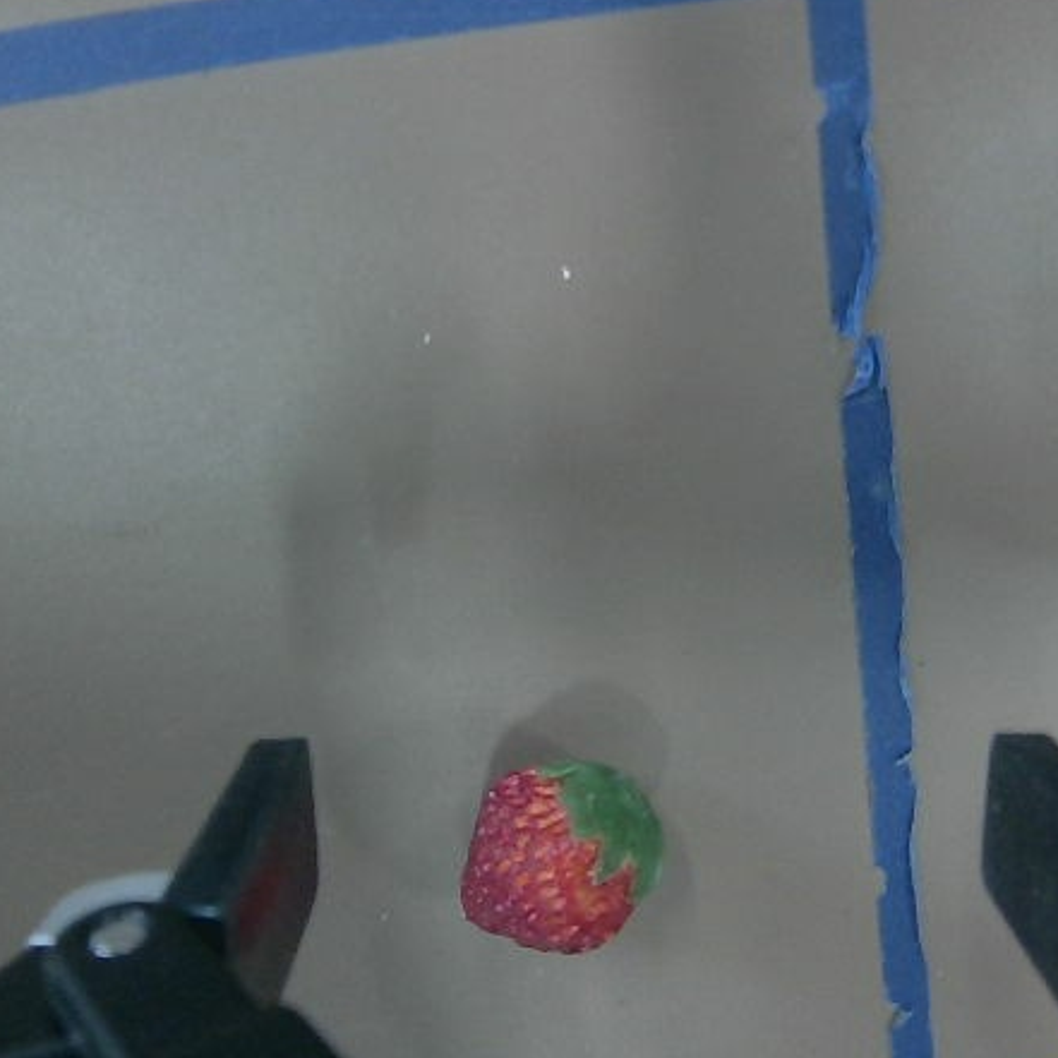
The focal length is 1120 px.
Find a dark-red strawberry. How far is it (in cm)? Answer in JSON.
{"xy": [564, 850], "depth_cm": 18.5}
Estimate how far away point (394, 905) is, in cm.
21.0
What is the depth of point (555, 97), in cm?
17.9
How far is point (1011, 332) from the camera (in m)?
0.202
